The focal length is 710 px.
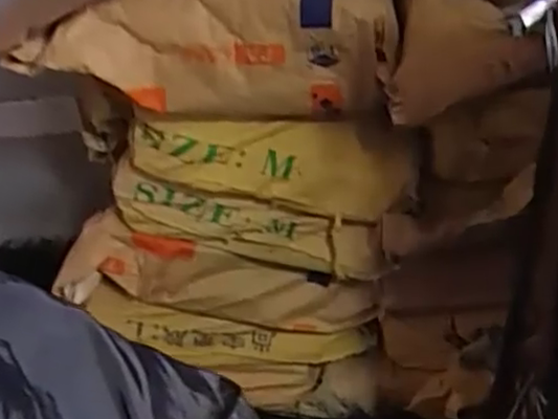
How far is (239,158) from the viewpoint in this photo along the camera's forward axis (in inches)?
44.32

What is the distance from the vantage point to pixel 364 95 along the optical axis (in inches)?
39.47

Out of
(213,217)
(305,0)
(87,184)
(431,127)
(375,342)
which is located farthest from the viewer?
(87,184)

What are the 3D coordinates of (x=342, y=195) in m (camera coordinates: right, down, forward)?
(0.101, -0.022, 1.120)

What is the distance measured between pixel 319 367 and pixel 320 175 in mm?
458

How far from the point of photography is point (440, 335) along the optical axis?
129.3cm

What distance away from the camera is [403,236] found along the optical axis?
3.576 feet

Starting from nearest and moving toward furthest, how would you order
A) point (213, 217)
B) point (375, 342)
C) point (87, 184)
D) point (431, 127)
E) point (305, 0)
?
point (305, 0) < point (431, 127) < point (213, 217) < point (375, 342) < point (87, 184)

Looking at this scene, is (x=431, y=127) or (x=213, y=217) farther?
(x=213, y=217)

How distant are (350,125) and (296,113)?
0.097 meters

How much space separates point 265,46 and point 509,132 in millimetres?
385

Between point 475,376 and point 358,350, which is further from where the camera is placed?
point 358,350

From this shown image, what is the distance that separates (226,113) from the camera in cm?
109.2

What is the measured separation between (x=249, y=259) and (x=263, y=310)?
12.4 centimetres

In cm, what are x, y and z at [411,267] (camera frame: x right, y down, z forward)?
(22.0, 9.6, 116.7)

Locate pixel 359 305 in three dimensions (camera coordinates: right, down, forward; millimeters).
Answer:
(146, 173, 1282)

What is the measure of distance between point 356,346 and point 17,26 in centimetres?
105.2

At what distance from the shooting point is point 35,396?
264 mm

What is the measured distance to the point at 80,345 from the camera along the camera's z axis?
0.290 metres

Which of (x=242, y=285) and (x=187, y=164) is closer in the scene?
(x=187, y=164)

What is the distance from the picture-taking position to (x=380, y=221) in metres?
1.100

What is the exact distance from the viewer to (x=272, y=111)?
1061mm

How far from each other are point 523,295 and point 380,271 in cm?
42.3
